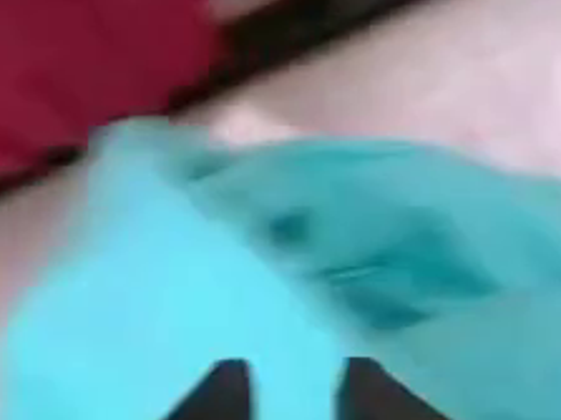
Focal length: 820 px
Looking at the spot at x=310, y=119 and the spot at x=149, y=6, what sits nearer the lens is the spot at x=149, y=6.
From the lens, the spot at x=343, y=23 is about 13.9 inches away.
From the viewpoint of this photo, the spot at x=230, y=104 is 14.2 inches away.
The camera sees the spot at x=16, y=99 at a depth of 12.2 inches.
The spot at x=501, y=11 lies at roughly 13.6 inches from the camera.
Seen from the camera, the spot at x=406, y=79 lies at a depth of 13.6 inches.
